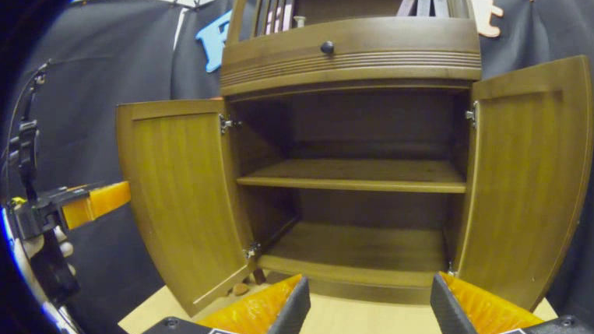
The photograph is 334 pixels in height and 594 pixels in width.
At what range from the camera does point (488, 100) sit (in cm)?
29.2

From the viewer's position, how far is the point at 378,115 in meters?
0.75

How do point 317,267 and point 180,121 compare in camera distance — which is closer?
point 180,121

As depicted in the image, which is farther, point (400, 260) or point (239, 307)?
point (400, 260)

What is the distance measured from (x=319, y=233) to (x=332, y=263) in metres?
0.20

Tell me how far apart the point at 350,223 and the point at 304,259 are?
0.27 m

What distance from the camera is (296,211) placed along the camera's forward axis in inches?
36.08

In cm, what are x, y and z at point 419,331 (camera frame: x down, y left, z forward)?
(44.7, -25.7, 41.3)

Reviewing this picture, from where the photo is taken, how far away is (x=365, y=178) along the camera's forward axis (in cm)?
51.4

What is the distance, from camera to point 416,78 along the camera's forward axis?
0.38 m

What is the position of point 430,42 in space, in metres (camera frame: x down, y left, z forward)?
(-0.267, -0.220, 0.352)

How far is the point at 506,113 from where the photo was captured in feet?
0.78

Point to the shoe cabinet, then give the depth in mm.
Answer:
(352, 153), 799 mm

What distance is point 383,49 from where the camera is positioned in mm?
394

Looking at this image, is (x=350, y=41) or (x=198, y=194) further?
(x=198, y=194)

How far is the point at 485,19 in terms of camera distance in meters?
0.66

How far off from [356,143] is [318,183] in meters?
0.34

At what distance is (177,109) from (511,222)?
608mm
